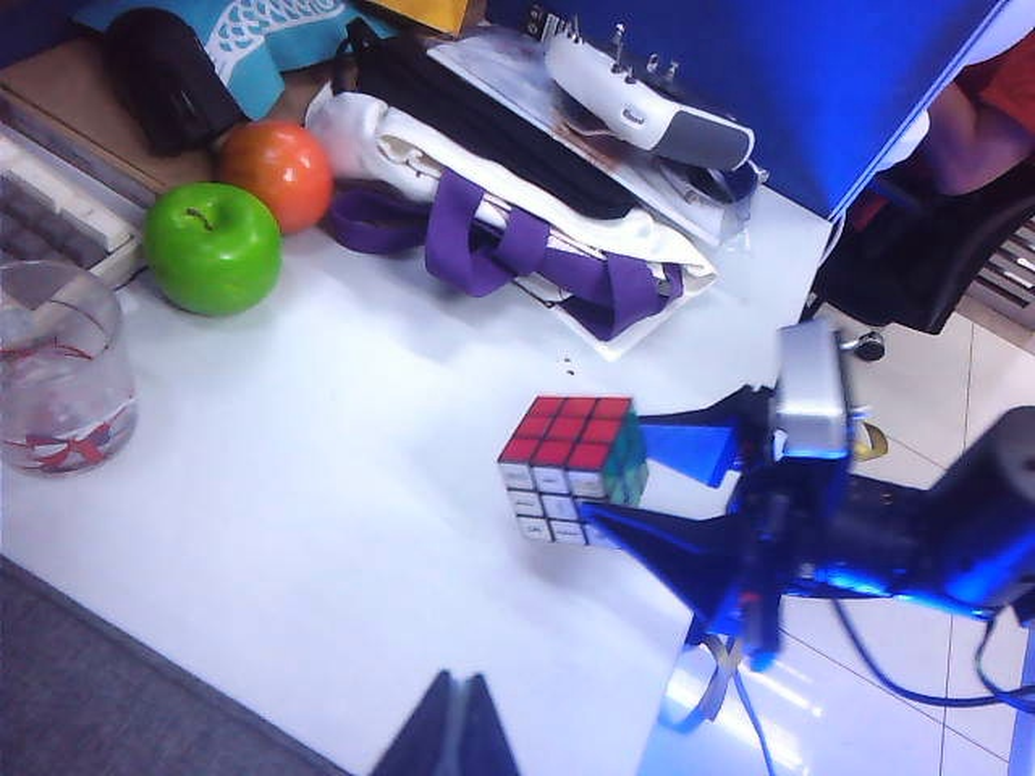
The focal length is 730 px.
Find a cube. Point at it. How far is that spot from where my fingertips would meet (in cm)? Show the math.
Where the fingertips would meet: pixel (459, 684), depth ≈ 9.5 cm
Cube: pixel (576, 448), depth ≈ 36.6 cm
Forward = object depth − fingertip depth = 36.6 − 9.5 = 27.1 cm
Right of the fingertips ≈ 3.2 cm
Down from the fingertips ≈ -0.9 cm
Total distance = √(forward² + right² + down²) = √(27.1² + 3.2² + (-0.9)²) = 27.3 cm
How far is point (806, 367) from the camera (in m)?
0.31
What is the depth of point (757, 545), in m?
0.33
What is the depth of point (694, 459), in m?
0.41
